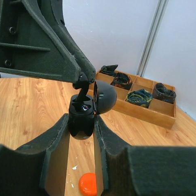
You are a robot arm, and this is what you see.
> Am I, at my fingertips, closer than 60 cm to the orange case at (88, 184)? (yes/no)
Yes
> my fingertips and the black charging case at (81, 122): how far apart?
2.7 cm
